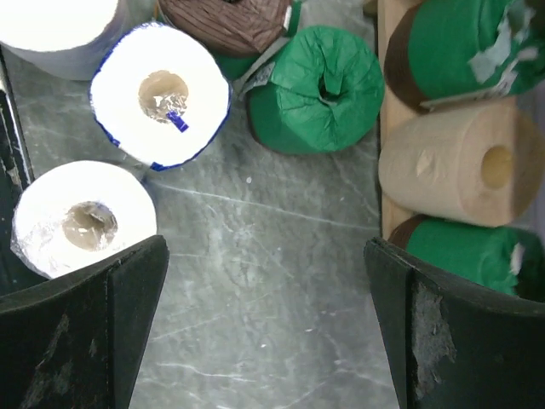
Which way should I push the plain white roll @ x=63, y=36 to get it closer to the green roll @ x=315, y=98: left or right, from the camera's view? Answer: Right.
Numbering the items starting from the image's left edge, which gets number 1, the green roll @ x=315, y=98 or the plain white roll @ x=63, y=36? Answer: The plain white roll.
